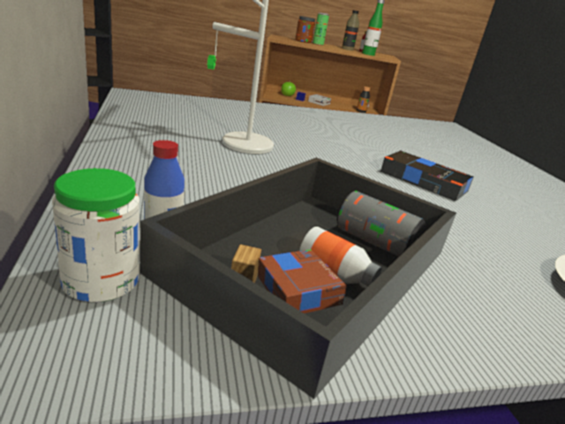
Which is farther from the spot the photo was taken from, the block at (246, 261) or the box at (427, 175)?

The box

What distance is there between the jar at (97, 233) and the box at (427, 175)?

About 28 inches

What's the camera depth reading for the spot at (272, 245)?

About 25 inches

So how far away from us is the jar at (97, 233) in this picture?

About 17 inches

